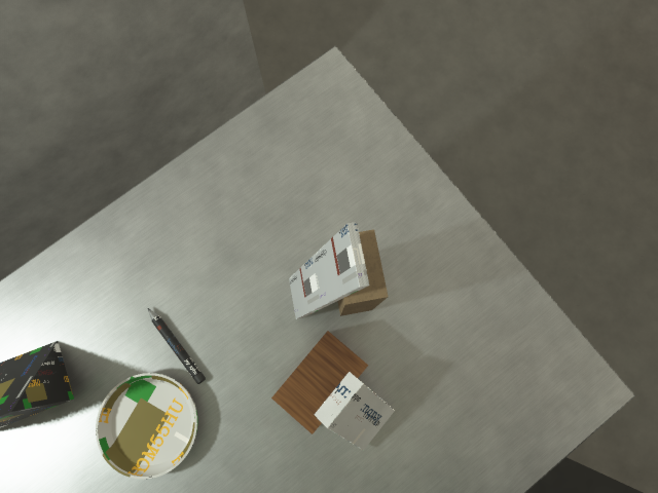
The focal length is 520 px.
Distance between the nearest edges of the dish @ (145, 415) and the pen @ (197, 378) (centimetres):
1.3 cm
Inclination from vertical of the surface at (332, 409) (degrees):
54°
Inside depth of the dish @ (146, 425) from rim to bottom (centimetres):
1.5 cm
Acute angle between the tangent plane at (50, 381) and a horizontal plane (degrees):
90°
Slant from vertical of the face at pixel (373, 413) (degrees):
37°
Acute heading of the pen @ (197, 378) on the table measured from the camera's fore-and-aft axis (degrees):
39°
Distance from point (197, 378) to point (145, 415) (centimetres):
6.8 cm
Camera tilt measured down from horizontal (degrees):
79°
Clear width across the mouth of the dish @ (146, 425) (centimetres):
10.1 cm
